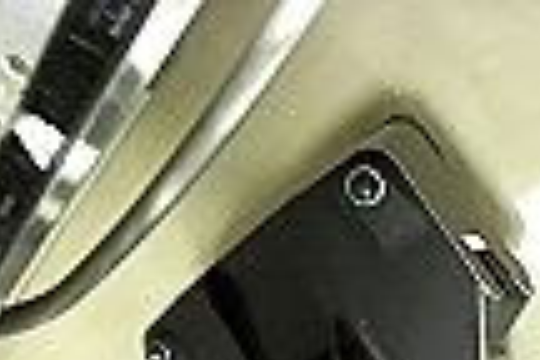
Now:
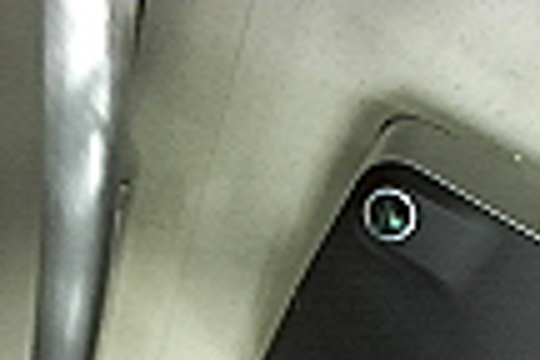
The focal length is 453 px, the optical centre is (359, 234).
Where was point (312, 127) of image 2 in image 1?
[336, 90]
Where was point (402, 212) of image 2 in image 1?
[372, 187]
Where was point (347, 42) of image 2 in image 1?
[391, 38]
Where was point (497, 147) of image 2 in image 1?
[465, 170]
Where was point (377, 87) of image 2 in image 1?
[398, 84]
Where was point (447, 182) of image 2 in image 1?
[411, 181]
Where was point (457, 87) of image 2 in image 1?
[456, 111]
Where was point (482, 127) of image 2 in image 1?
[461, 149]
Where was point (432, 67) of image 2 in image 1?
[445, 88]
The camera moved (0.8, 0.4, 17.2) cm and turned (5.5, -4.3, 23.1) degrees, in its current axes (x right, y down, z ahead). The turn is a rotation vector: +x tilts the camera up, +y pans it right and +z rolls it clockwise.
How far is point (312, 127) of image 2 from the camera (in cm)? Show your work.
Same point in image 1: (336, 90)
Lens distortion: small
Corrected for the turn = (336, 90) rotated by (-5.5, 4.3, -23.1) degrees = (325, 149)
Shift in y = 149 − 127 = 22 px
Pixels from centre = 149 − 234 = -85 px
Depth = (focal length × move down − pixels from centre × move ahead) / shift = (453 × 0.4 − (-85) × 17.2) / 22 = (181.2 − (-1462)) / 22 = 1643.2 / 22 = 74.7 cm
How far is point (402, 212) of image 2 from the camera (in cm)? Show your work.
Same point in image 1: (372, 187)
Lens distortion: small
Corrected for the turn = (372, 187) rotated by (-5.5, 4.3, -23.1) degrees = (394, 221)
Shift in y = 221 − 212 = 9 px, too small to triangulate
Depth ≈ 43.2 cm
